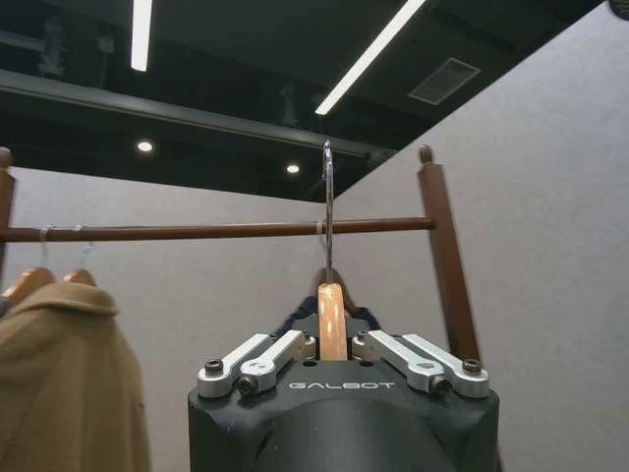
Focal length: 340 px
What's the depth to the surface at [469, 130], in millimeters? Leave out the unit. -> 1230
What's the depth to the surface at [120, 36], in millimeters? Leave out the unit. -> 3290
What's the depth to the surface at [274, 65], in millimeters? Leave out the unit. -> 3455
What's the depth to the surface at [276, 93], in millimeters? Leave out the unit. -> 4212
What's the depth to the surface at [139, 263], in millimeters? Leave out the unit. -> 1953
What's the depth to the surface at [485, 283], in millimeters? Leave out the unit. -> 1171
